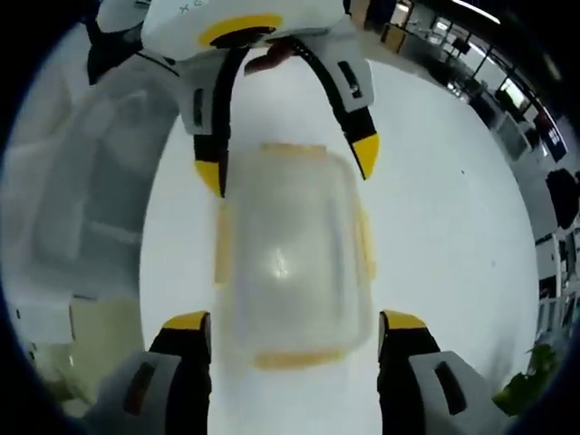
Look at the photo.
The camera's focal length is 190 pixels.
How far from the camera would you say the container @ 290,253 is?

20.5cm

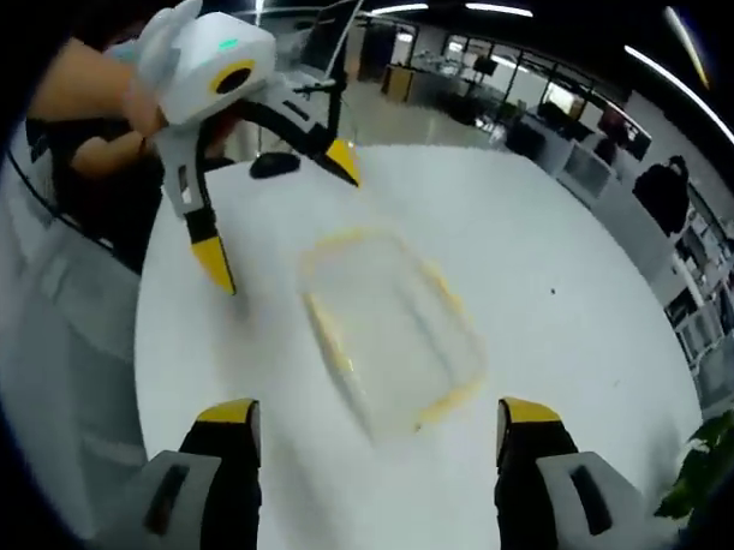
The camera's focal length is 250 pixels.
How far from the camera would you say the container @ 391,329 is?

26.5cm

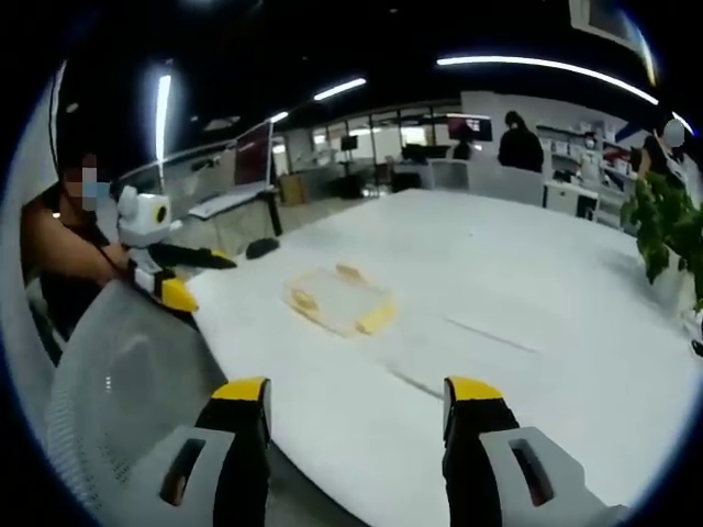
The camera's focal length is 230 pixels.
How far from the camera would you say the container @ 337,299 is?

36.5cm

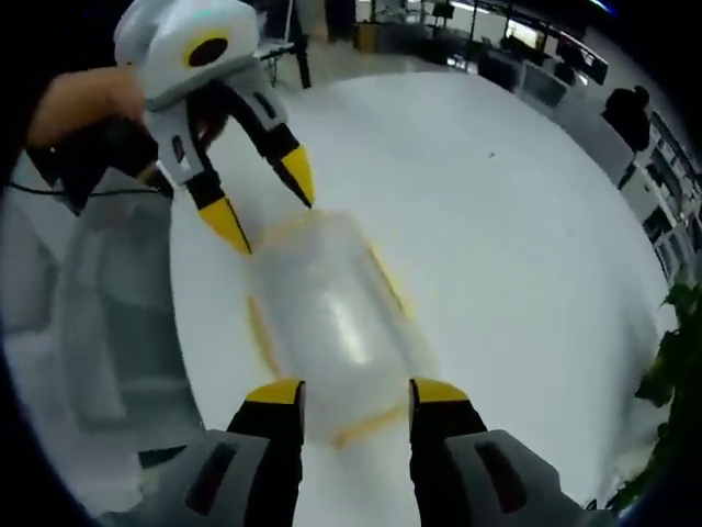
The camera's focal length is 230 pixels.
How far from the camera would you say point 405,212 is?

29.0cm

